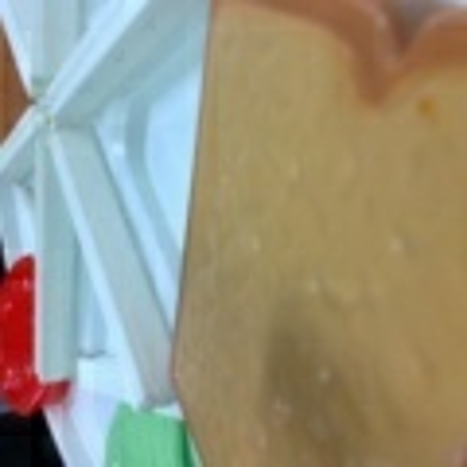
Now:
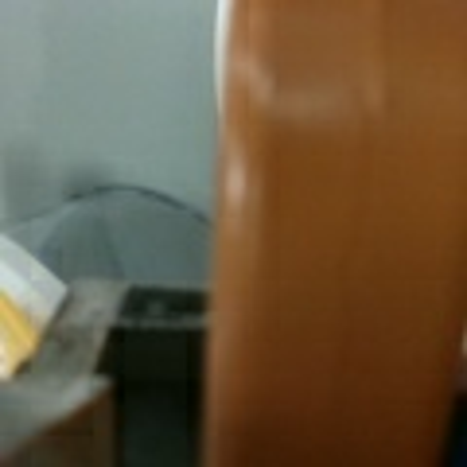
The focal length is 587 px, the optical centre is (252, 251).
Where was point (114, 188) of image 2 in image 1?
out of view
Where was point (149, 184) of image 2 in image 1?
out of view
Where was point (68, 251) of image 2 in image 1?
out of view
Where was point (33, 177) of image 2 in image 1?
out of view
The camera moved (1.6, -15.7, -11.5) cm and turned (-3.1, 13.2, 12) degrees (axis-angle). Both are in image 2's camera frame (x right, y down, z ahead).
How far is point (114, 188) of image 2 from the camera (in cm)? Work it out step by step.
Match in image 1: out of view, so can't triangulate
Depth by eye ≈ 29.2 cm
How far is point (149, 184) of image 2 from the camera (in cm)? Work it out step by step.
Match in image 1: out of view, so can't triangulate
Depth by eye ≈ 27.6 cm
